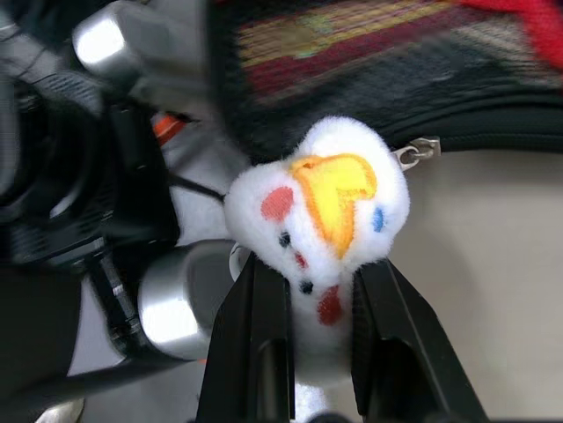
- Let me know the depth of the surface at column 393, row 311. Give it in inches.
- roughly 2.6in
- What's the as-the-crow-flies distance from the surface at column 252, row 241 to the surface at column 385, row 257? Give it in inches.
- roughly 1.2in
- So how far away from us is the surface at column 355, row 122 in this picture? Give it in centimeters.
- roughly 8.8cm
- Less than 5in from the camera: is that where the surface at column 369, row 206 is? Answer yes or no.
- yes
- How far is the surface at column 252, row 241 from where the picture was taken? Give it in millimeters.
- roughly 76mm
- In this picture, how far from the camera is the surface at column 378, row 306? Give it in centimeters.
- roughly 6.6cm
